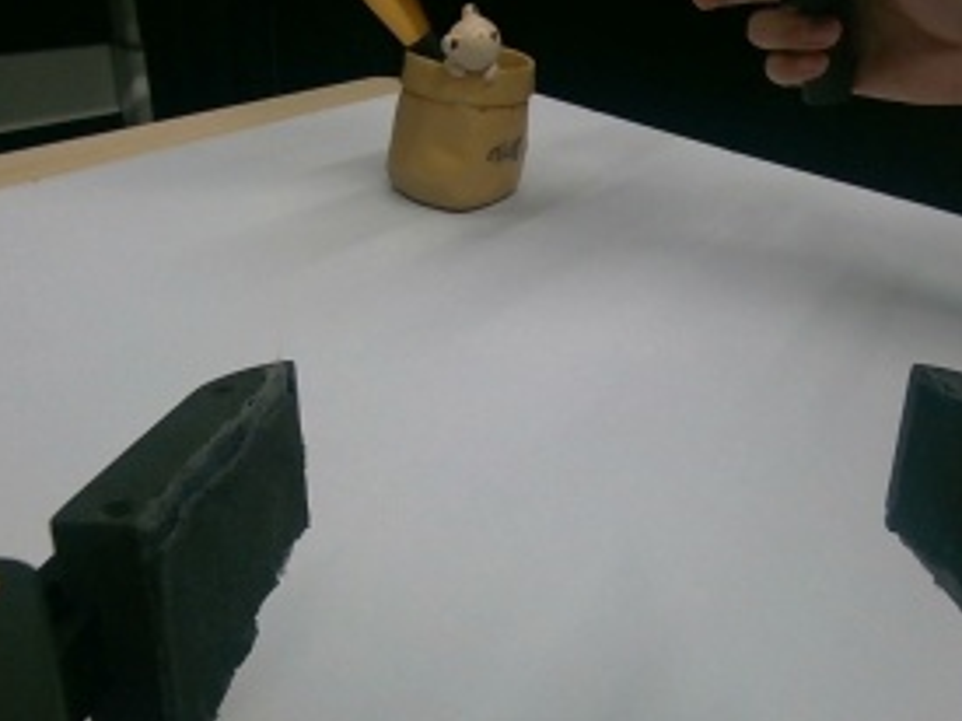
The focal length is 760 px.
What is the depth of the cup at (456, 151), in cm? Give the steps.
Actual size ≈ 7.2 cm
Opposite edges: (450, 209), (466, 73)
Size in the image = sqrt((466 - 450)^2 + (209 - 73)^2) = 137 px
Depth = focal length * actual size / size in the image = 760 * 7.2 / 137 = 39.9 cm
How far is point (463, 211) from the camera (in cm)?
43.2
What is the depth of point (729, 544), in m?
0.246
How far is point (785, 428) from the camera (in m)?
0.303
